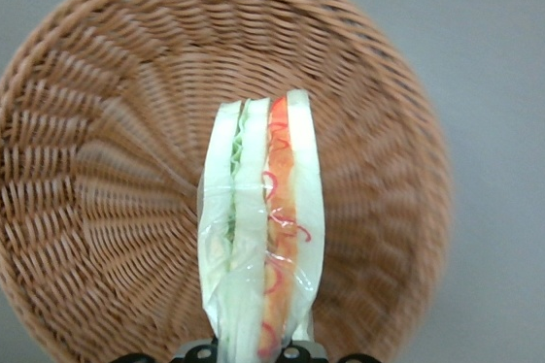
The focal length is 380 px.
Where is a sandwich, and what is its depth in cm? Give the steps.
Position in the image: (263, 247)
Edge pixels: (198, 260), (323, 260)
Size in the image = 323 − 198 = 125 px
Actual size ≈ 4.6 cm
Distance from the camera = focal length × actual size / size in the image = 380 × 4.6 / 125 = 14.0 cm
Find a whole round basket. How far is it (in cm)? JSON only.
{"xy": [100, 209], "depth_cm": 27.7}
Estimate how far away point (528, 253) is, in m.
0.273
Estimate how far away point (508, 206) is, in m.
0.269
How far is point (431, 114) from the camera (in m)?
0.205
